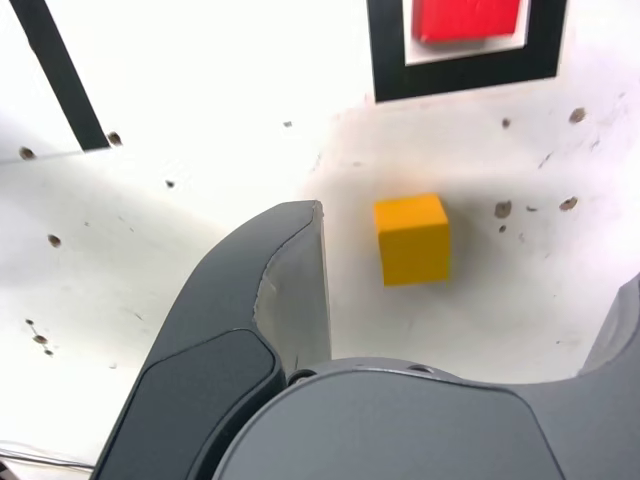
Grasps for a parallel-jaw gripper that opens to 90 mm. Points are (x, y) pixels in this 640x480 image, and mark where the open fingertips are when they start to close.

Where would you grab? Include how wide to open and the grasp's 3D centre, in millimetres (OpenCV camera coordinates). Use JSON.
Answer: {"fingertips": [[359, 235], [459, 227]], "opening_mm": 62, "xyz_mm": [58, -6, 246]}

